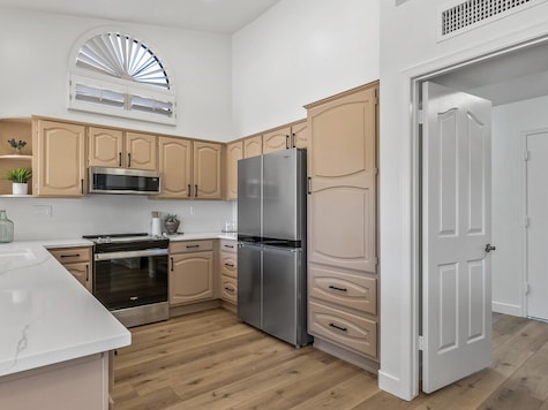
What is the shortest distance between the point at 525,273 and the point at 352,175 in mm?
2732

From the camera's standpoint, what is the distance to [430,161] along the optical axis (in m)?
2.26

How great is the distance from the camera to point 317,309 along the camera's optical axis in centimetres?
289

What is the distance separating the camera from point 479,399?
2.24 metres

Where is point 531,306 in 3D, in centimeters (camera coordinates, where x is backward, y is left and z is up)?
(-394, -278, -112)

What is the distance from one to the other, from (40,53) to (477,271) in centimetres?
445

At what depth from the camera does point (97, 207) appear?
12.3 ft

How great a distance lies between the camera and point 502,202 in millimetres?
4161

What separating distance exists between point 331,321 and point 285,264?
618mm

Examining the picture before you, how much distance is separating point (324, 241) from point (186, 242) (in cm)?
173

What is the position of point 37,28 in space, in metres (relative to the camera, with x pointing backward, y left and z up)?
(-3.42, 2.44, 1.82)

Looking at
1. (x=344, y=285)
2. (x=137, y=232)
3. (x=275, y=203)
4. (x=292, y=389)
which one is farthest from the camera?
(x=137, y=232)

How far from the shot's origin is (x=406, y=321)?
220cm

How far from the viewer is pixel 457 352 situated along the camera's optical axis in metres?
2.41

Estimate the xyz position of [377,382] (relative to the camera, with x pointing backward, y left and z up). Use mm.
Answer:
(-2383, -700, -1218)

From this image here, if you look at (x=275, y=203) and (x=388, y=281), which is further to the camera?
(x=275, y=203)

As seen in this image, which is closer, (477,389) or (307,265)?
(477,389)

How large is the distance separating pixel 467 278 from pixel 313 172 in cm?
136

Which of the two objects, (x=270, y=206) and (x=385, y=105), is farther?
(x=270, y=206)

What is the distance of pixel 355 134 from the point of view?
261cm

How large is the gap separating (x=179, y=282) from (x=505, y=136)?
13.4 ft

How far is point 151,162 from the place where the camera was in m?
3.88

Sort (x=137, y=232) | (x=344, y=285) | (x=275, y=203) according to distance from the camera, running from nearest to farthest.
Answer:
(x=344, y=285), (x=275, y=203), (x=137, y=232)
